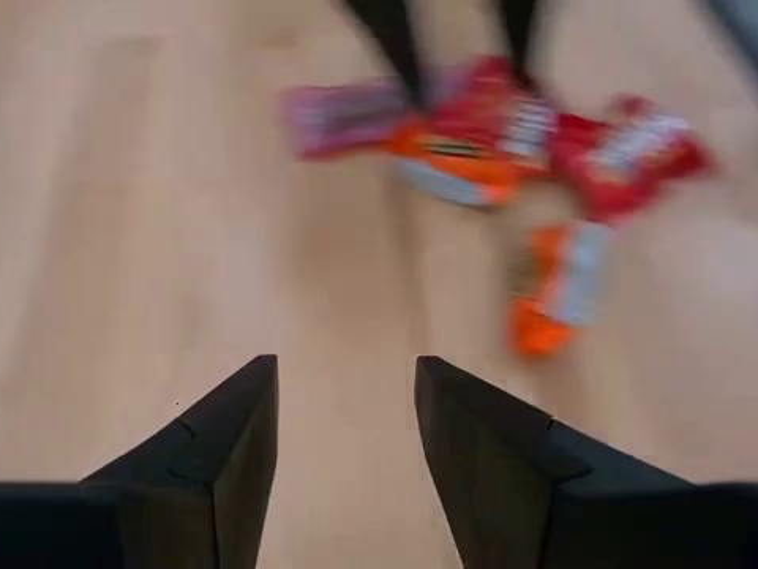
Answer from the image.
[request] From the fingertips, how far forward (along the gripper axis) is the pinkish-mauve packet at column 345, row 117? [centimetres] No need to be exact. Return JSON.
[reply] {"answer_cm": 23}
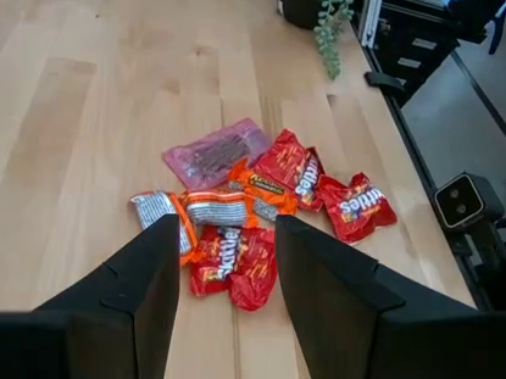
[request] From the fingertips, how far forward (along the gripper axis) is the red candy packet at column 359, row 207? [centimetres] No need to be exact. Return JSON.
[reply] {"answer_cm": 24}
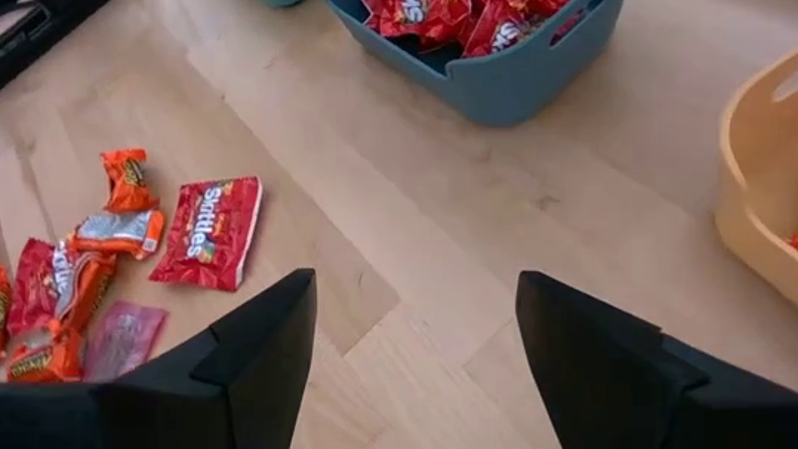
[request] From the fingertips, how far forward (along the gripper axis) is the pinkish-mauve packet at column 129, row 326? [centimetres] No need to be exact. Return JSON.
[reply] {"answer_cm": 19}
